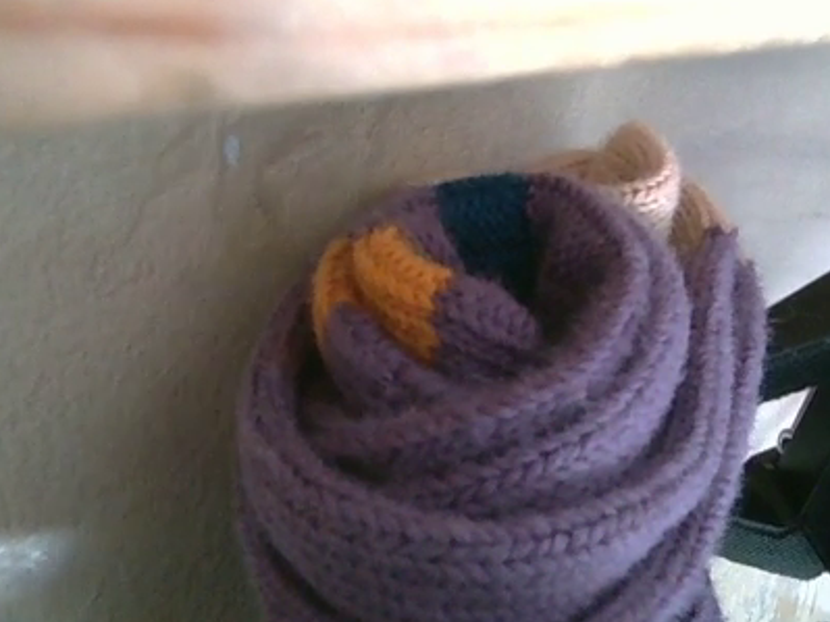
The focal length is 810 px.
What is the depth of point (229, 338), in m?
0.08
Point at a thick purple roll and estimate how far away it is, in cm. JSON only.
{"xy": [500, 404], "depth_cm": 6.5}
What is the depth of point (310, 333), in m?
0.08
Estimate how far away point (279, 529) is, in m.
0.07
